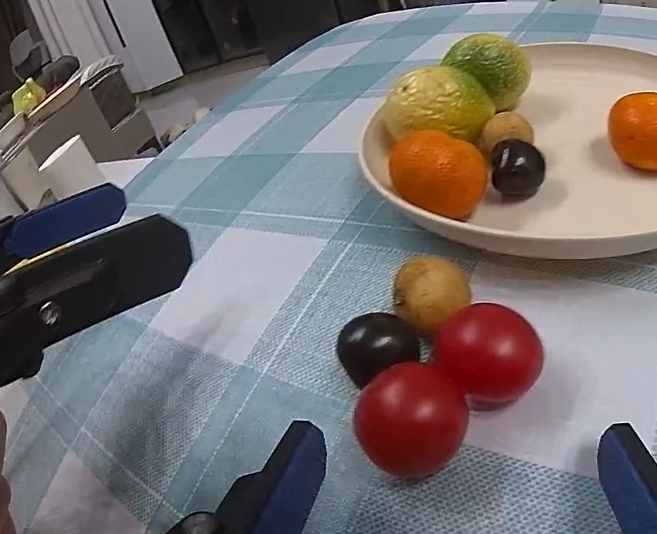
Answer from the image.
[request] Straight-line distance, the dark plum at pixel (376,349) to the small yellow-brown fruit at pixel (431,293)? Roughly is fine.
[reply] 0.03 m
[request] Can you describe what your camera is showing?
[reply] A checked tablecloth holds a small cluster of round red, black and tan items in front of a pale plate of mixed fruit, with gripper parts visible at the edges.
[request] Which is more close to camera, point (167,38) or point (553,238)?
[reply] point (553,238)
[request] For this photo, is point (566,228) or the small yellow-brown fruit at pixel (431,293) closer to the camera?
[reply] the small yellow-brown fruit at pixel (431,293)
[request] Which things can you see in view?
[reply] I can see two round red fruits, dark oval fruits, small yellow-brown round items, orange citrus fruits, greenish wrinkled fruits, a pale plate, a checked tablecloth and black and blue gripper parts.
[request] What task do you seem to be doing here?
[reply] Sorting or moving fruit at a table
